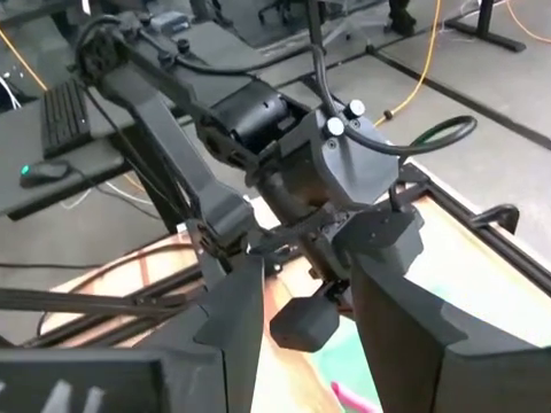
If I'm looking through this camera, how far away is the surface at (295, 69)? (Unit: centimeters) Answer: The surface at (295, 69) is at a depth of 318.0 centimeters.
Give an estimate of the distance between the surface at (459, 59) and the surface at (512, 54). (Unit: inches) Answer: Straight-line distance, the surface at (459, 59) to the surface at (512, 54): 13.6 inches.
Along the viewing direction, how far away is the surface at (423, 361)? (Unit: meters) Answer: The distance between the lens and the surface at (423, 361) is 0.065 meters.
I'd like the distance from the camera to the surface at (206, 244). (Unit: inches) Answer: Seen from the camera, the surface at (206, 244) lies at a depth of 21.7 inches.
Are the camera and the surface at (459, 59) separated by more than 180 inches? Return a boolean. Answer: False
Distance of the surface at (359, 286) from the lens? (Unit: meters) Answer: The surface at (359, 286) appears at a camera distance of 0.097 meters.
